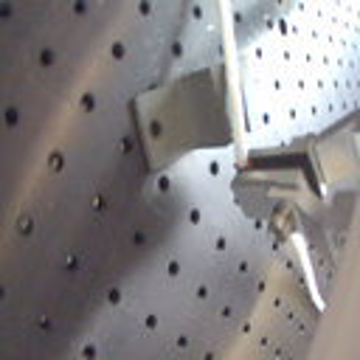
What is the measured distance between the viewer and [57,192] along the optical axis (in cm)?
11.8

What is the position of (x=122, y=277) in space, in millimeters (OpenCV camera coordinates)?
(-29, 34, 137)

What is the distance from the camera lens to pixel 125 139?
141 millimetres

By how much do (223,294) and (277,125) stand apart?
0.096m

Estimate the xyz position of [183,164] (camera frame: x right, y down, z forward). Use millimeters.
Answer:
(1, -7, 156)

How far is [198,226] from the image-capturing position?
163 millimetres

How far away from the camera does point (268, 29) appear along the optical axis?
197 millimetres

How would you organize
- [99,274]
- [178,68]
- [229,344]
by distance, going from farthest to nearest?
[229,344] → [178,68] → [99,274]

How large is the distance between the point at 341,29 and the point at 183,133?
9.30 inches

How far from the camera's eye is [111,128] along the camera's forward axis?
0.432 feet

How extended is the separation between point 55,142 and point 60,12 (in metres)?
0.044

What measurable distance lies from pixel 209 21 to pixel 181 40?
0.079ft

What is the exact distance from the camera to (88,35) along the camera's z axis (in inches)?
4.85

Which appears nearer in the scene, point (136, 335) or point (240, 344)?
point (136, 335)

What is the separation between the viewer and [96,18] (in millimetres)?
125

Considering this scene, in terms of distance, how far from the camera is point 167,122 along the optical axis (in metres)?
0.145
